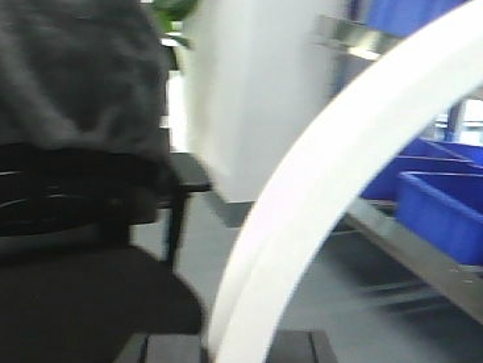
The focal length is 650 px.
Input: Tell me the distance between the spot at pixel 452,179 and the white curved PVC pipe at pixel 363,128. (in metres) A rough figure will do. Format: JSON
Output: {"value_m": 2.0}
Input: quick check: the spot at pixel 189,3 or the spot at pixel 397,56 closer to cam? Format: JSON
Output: {"value": "spot at pixel 397,56"}
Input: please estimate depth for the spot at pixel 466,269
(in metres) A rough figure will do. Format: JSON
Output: {"value_m": 1.7}
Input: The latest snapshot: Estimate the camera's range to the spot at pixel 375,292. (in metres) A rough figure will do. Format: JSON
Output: {"value_m": 2.2}
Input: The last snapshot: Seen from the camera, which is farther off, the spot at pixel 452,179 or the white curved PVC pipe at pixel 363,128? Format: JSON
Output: {"value": "spot at pixel 452,179"}
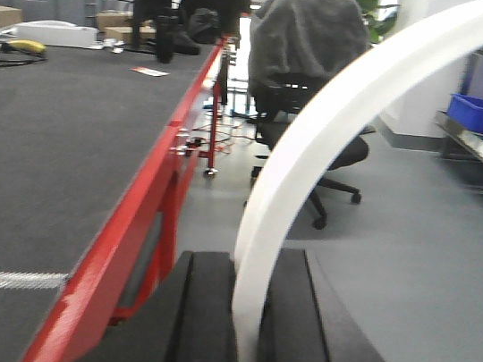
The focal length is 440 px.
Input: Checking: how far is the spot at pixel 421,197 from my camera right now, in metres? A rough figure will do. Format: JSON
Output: {"value_m": 2.5}
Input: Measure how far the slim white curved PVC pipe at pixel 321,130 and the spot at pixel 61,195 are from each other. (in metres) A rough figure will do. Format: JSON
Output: {"value_m": 0.7}
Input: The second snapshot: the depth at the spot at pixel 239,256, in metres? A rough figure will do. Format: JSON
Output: {"value_m": 0.1}
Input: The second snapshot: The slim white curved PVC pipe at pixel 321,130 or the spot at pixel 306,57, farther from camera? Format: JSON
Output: {"value": "spot at pixel 306,57"}
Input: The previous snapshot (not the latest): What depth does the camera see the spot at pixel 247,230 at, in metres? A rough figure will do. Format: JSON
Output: {"value_m": 0.1}
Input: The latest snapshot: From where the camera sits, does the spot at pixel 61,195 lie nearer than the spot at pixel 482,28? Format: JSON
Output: {"value": false}
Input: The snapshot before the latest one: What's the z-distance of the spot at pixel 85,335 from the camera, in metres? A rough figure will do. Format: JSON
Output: {"value_m": 1.2}
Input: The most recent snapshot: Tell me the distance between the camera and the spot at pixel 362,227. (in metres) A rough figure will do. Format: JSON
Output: {"value_m": 2.2}
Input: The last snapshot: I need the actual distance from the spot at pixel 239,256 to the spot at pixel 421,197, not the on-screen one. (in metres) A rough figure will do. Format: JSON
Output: {"value_m": 2.6}
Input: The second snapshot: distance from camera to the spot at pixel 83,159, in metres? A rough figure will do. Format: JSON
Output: {"value_m": 0.8}
